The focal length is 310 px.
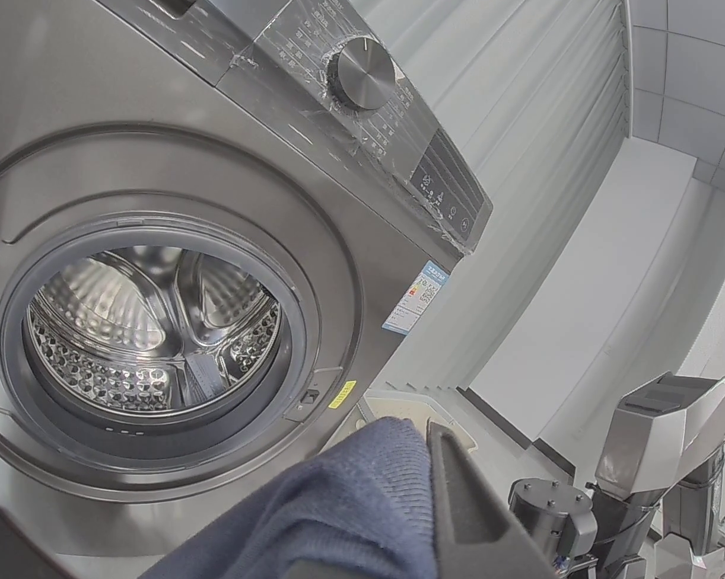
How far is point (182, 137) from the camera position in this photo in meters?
0.199

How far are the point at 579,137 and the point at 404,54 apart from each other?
154.3cm

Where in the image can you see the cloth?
[340, 523]

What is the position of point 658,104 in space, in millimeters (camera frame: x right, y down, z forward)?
(2391, -1519, 1533)

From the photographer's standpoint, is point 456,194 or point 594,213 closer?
point 456,194

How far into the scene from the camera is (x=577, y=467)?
1944 millimetres

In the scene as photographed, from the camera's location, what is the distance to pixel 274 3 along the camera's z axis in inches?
6.47

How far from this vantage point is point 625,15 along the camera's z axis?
110.0 centimetres

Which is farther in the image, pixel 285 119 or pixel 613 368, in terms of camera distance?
pixel 613 368

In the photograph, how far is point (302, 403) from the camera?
431 mm

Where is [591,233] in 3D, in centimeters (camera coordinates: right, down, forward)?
(192.3, -45.4, 214.1)

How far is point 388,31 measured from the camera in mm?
707

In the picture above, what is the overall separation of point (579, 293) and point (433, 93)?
207.6 centimetres

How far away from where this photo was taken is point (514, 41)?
2.974ft

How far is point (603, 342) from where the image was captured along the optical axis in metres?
1.945

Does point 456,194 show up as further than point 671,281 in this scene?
No

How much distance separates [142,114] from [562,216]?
2442 millimetres

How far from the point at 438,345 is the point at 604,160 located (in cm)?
211.8
